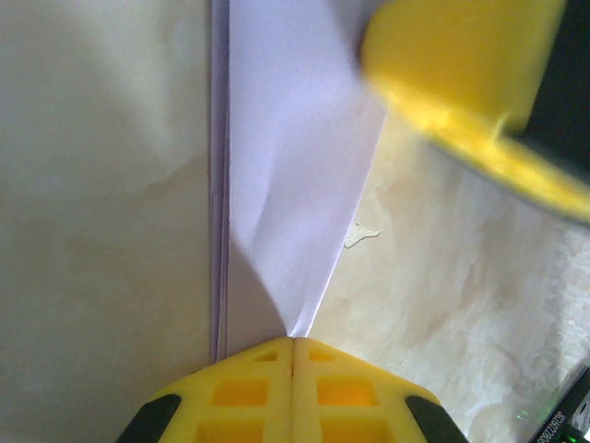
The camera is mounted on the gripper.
I want the one farther from the camera, the point at x=165, y=100 or the tiny pale fleck seen at x=361, y=236. Answer in JSON.
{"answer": "tiny pale fleck seen at x=361, y=236"}
So how far is the point at x=165, y=100 from the point at x=224, y=231? (in millimeters) Answer in JSON.
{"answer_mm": 28}
Is the point at x=368, y=308 in front of the point at x=53, y=77, as seen from the camera? Answer in JSON.
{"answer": false}
Need depth of the point at x=285, y=210 from the camera. (in millimeters) Answer in JSON.
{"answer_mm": 84}
Any idea how far the point at x=368, y=308 is from the point at x=84, y=242? (in millimeters) Answer in JSON.
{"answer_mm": 81}
Who's closer to the camera, the point at x=224, y=231 or the point at x=513, y=353? Answer in JSON.
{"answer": "point at x=224, y=231"}
Depth of the point at x=84, y=242 from the viewer? (in millimeters) Answer in JSON.
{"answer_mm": 61}
How distant is the point at x=53, y=77 from the tiny pale fleck seen at x=361, y=236? (in millimeters) Answer in JSON.
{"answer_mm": 78}
